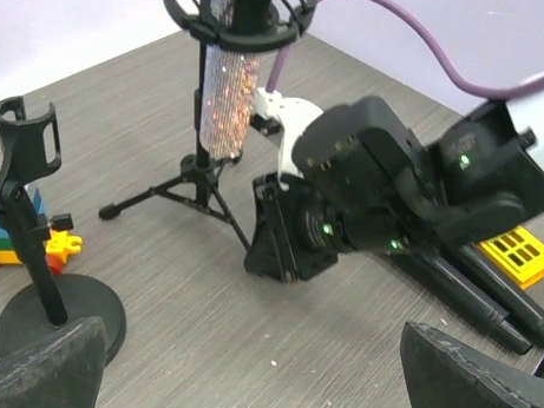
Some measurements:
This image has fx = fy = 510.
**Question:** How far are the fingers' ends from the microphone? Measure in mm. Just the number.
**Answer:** 239

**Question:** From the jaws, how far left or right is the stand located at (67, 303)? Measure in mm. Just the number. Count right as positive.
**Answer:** -173

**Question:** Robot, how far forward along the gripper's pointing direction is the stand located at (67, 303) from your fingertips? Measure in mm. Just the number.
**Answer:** 193

